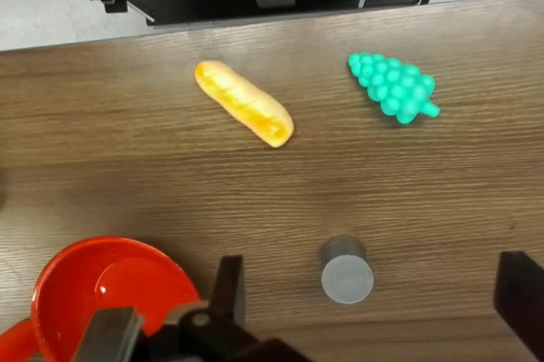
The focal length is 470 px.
(1) Would the gray cylinder be too wide to fit between fingers spread 0.02 m apart?
Solution: Yes
(2) With respect to the gray cylinder, is the red bowl @ (x=109, y=272) on the right or the left as seen in the photo?
Solution: Left
